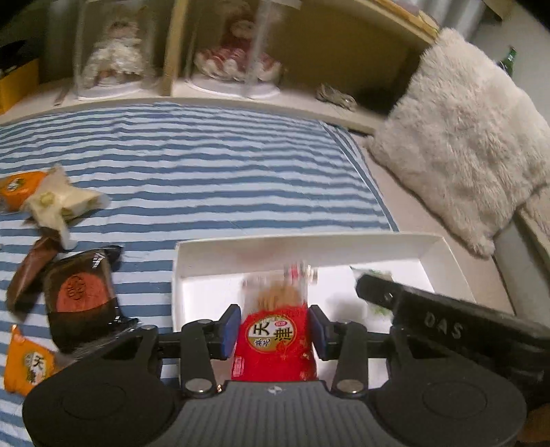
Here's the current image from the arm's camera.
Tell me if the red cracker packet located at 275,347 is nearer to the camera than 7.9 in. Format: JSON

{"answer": true}

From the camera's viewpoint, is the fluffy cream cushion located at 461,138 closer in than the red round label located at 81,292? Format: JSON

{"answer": false}

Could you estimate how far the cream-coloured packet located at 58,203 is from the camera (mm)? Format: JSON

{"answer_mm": 178}

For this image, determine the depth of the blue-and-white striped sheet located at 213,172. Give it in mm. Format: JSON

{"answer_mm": 304}

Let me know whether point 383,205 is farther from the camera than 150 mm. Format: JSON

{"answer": true}

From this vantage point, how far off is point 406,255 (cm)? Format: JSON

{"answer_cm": 31.5}

